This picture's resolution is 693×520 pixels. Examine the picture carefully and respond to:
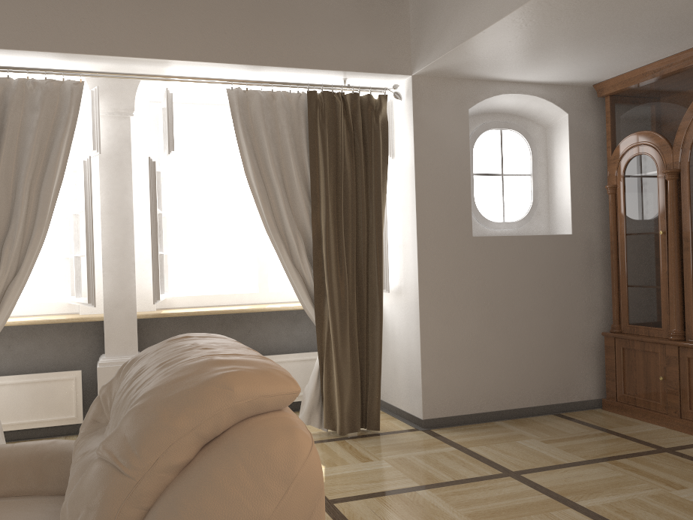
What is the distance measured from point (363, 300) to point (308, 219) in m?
0.64

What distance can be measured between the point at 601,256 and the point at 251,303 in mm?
2579

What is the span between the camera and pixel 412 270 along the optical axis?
4.42m

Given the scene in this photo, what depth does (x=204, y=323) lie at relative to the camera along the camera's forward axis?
4.76 m

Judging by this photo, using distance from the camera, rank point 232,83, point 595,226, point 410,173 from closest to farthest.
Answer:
point 232,83
point 410,173
point 595,226

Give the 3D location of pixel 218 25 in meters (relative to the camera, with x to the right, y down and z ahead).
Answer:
(-0.76, -1.39, 3.92)

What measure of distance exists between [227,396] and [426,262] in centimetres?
313

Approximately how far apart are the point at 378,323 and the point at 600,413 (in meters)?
1.70

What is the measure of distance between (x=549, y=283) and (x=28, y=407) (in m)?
3.59

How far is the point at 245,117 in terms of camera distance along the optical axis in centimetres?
417

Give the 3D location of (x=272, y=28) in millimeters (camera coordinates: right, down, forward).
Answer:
(-451, -1399, 4029)

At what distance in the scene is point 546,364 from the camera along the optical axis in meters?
4.67

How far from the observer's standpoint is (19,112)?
12.2 feet

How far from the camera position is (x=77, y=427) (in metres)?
4.46

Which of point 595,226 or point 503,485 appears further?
point 595,226

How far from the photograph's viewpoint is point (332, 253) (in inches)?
165

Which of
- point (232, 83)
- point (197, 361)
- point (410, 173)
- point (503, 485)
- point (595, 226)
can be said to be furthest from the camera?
point (595, 226)

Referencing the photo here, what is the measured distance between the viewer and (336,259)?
4.24m

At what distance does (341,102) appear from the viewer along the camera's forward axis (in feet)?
13.9

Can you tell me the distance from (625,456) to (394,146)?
2405mm

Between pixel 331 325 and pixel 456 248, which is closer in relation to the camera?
pixel 331 325

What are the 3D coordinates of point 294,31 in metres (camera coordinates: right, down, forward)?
(-0.32, -1.40, 4.08)
